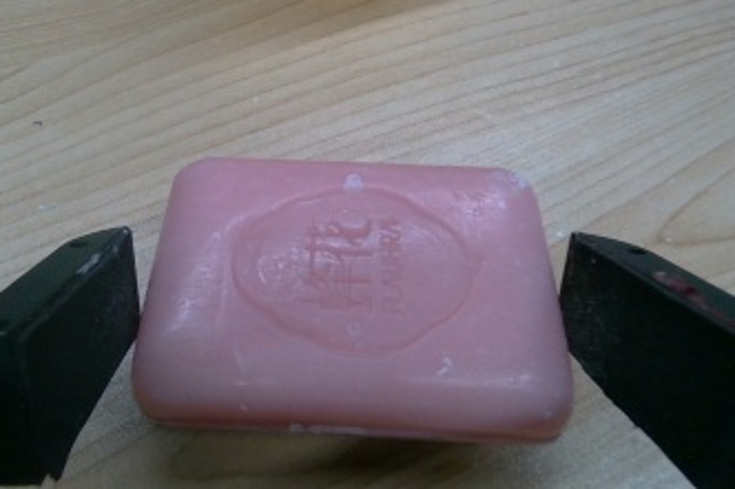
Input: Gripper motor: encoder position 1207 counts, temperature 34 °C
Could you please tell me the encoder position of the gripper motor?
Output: The gripper motor's encoder position is 1207 counts.
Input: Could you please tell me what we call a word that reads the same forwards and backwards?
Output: A palindrome
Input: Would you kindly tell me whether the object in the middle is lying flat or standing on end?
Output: Lying flat
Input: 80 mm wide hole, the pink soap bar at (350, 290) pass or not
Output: Yes
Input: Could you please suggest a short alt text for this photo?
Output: Pink soap bar on a wooden surface
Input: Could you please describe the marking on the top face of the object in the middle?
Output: It has characters and lettering pressed into it, surrounded by a rounded outline.
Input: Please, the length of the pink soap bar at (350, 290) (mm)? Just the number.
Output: 68
